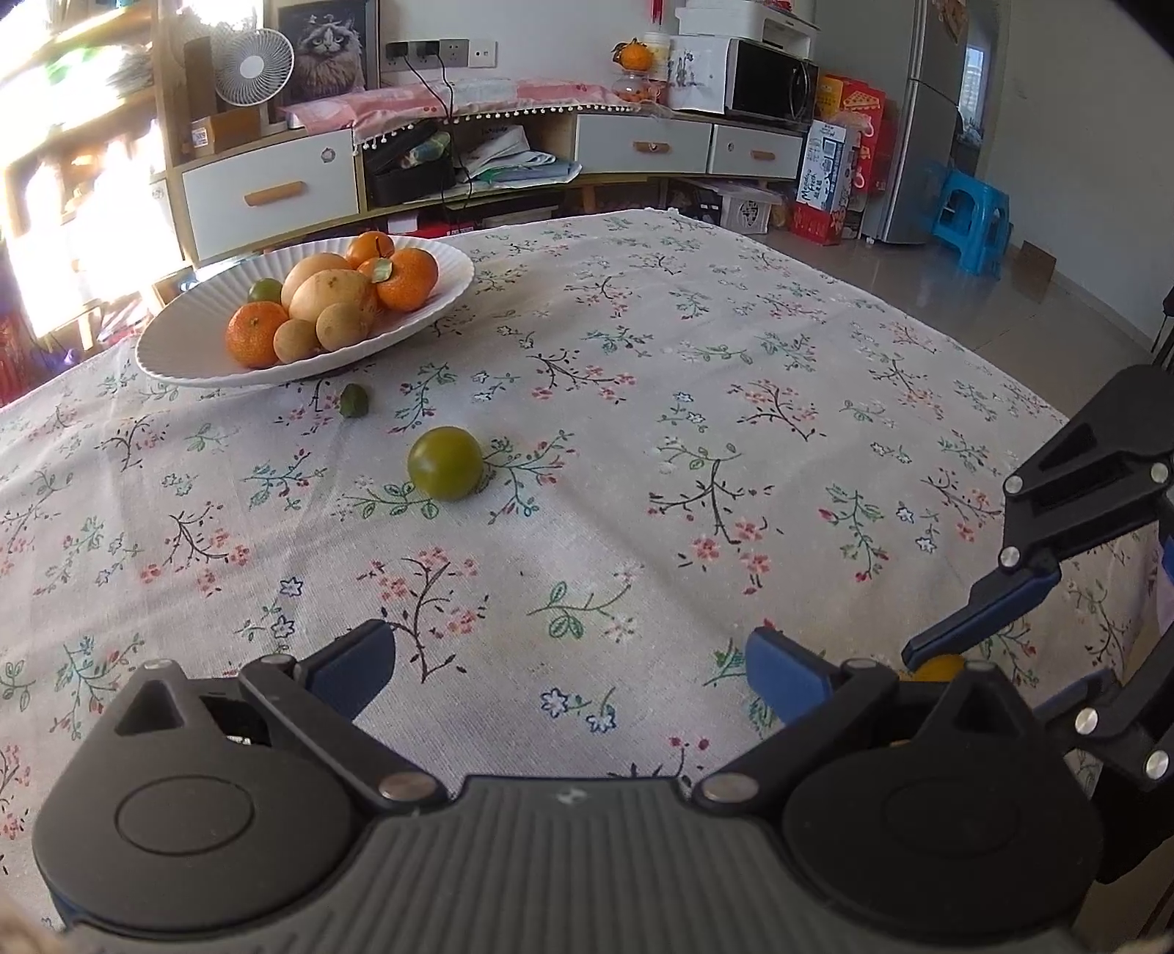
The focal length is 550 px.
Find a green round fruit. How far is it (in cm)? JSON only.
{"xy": [445, 464], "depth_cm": 20.6}
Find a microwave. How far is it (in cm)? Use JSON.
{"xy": [771, 80], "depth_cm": 124.2}
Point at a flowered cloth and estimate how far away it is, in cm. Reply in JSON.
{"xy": [734, 439], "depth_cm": 24.4}
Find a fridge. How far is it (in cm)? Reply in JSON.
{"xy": [916, 118], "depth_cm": 138.7}
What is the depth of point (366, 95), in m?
0.876
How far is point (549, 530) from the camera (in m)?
0.201
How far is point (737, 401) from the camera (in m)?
0.270
